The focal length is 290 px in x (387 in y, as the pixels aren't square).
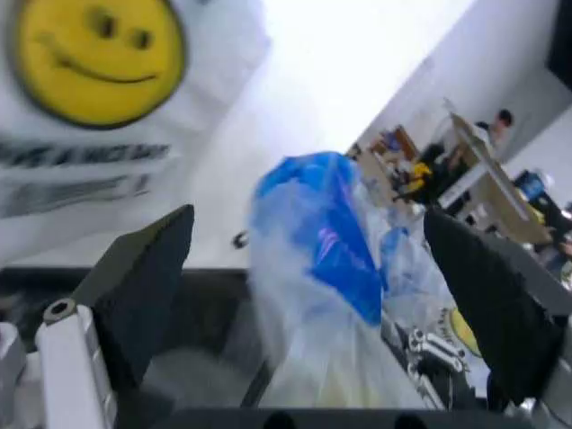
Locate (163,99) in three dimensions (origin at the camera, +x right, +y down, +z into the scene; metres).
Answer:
(-0.140, -0.099, 0.333)

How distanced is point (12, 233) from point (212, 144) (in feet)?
0.844

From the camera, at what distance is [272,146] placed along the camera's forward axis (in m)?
0.534

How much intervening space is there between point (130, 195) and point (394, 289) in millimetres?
776

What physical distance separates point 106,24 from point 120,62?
3.1 centimetres

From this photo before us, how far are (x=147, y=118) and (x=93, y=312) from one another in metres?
0.298

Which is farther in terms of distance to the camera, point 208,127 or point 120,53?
point 208,127

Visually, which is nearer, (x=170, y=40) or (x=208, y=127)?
(x=170, y=40)

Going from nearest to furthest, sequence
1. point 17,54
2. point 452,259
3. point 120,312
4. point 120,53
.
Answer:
point 120,312
point 452,259
point 17,54
point 120,53

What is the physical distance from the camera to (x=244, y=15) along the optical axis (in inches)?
12.83

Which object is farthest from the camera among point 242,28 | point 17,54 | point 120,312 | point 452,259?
point 242,28

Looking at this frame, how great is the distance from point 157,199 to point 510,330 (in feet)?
1.388

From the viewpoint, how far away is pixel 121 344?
7.6 cm

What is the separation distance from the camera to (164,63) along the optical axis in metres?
0.305

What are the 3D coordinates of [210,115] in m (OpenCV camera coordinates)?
(-0.102, -0.100, 0.394)

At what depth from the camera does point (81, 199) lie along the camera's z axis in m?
0.306

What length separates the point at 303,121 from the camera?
1.753ft

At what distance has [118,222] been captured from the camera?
0.382 meters

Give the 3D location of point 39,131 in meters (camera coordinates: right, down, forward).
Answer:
(-0.205, -0.052, 0.239)

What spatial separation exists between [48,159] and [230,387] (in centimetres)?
51.5

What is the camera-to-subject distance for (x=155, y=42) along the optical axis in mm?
283

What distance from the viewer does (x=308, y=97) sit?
50.0cm

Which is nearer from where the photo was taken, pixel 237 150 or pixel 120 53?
pixel 120 53
